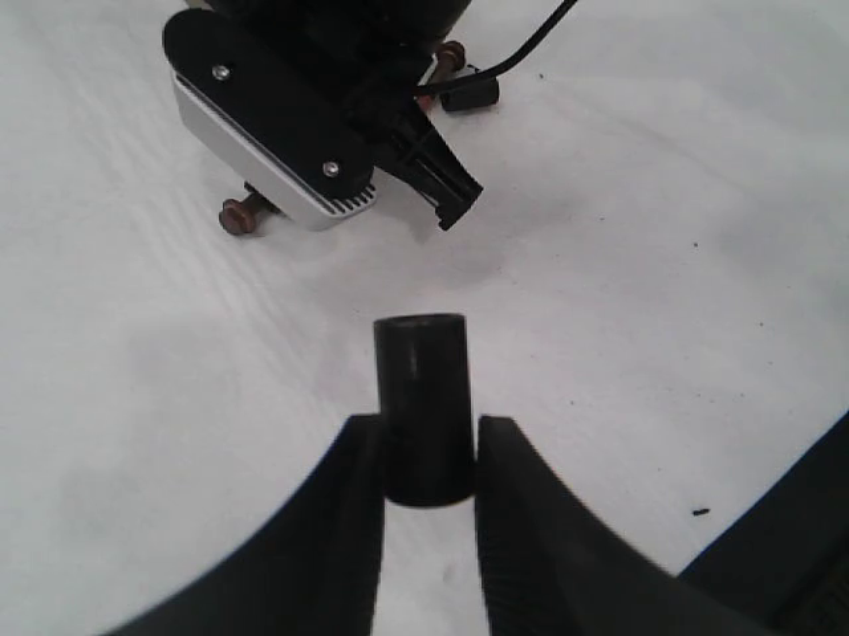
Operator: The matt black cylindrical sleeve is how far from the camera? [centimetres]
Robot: 11.7
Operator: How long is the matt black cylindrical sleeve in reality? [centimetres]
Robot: 3.4
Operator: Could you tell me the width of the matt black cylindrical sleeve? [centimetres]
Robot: 1.7
